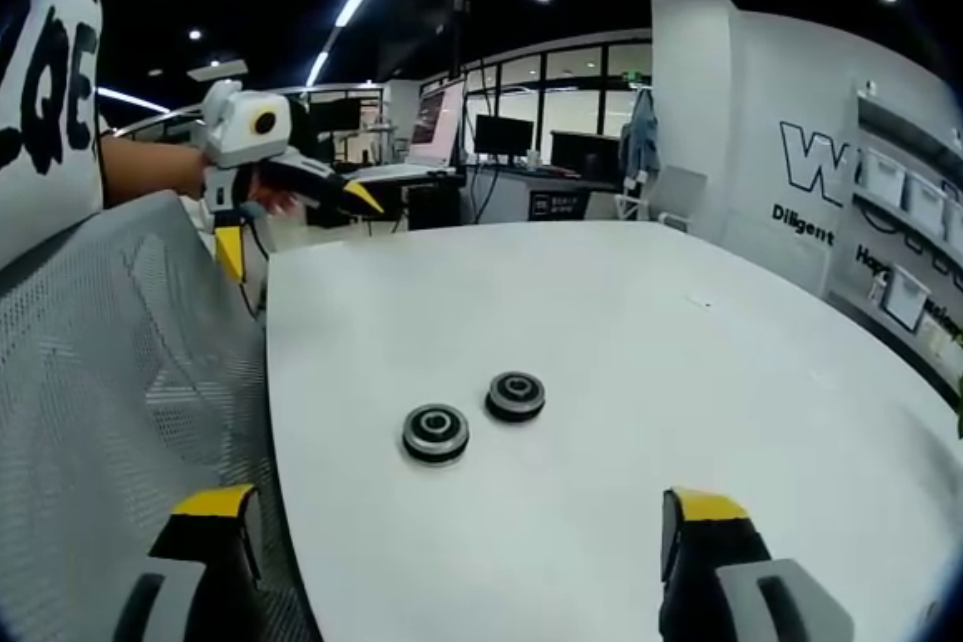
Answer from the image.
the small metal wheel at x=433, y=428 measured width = 4.2 centimetres
